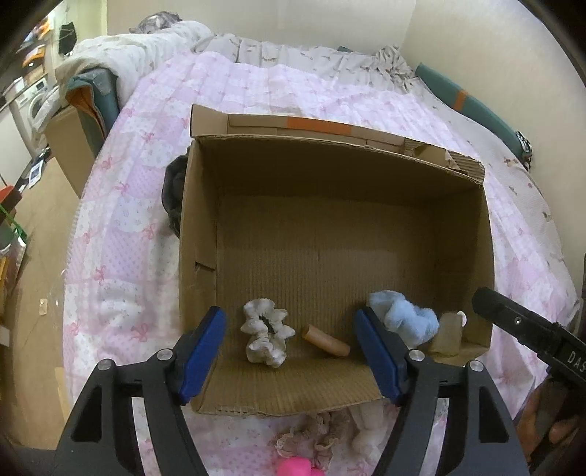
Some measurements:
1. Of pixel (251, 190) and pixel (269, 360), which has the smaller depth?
Looking at pixel (251, 190) and pixel (269, 360), the camera sits closer to pixel (269, 360).
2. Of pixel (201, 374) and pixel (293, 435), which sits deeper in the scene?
Of the pair pixel (201, 374) and pixel (293, 435), the one farther out is pixel (293, 435).
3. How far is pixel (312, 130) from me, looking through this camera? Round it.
The picture puts pixel (312, 130) at a depth of 11 in.
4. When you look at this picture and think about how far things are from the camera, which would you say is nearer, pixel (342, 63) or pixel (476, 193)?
From the camera's viewpoint, the closer of pixel (342, 63) and pixel (476, 193) is pixel (476, 193).
